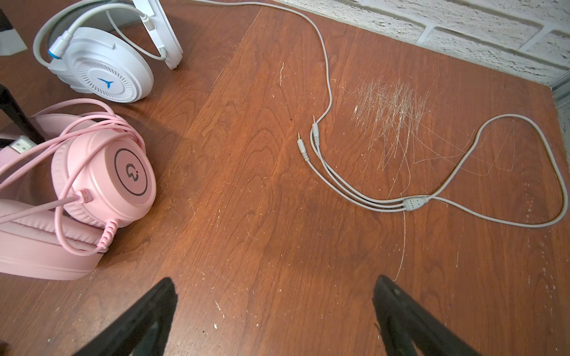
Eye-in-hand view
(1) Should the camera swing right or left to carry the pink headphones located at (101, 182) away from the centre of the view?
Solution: right
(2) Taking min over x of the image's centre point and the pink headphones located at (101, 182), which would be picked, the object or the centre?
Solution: the object
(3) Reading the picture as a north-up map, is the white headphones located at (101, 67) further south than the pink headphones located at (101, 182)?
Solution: no
